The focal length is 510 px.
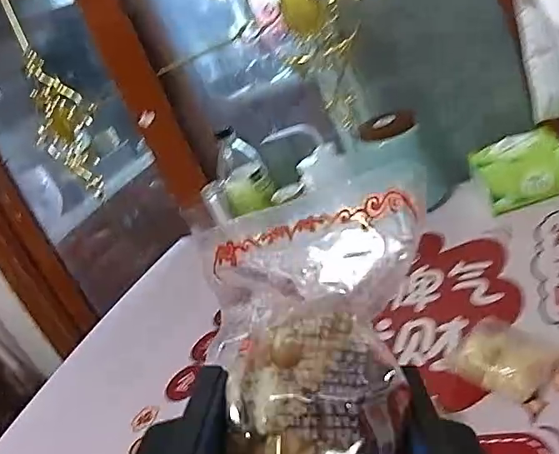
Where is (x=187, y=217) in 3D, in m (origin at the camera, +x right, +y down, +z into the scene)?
(-0.159, -0.016, 0.880)

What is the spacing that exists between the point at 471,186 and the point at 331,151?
8.08 inches

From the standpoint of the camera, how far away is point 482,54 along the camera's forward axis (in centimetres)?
64.7

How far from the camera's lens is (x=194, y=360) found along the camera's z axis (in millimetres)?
600

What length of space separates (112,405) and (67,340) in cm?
93.5

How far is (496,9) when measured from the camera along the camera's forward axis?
605mm

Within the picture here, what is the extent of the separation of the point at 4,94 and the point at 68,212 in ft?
1.824

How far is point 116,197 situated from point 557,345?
164.8cm

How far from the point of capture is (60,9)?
3.092ft

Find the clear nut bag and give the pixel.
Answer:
(306, 406)

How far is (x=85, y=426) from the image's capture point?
0.567m

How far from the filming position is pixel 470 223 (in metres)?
0.607

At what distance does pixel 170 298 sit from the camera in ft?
2.571

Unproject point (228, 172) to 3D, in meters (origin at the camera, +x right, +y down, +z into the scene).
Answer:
(-0.081, -0.088, 0.811)

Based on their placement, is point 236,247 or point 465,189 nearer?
point 236,247

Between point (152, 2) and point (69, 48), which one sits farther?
point (69, 48)

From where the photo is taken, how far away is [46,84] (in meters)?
1.014

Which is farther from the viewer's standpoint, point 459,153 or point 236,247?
point 459,153
